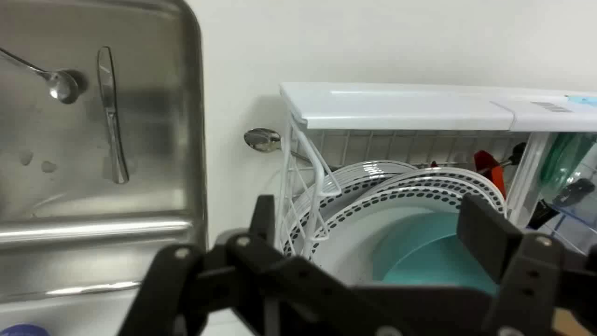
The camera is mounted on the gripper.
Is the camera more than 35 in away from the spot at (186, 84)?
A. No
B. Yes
A
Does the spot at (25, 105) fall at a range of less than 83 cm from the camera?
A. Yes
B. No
A
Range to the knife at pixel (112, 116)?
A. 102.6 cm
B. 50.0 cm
B
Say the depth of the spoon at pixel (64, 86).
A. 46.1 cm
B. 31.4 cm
A
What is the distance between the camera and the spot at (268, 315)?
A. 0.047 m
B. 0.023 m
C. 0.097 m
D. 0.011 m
C
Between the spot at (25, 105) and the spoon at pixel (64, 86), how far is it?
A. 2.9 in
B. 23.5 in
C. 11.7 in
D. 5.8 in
A
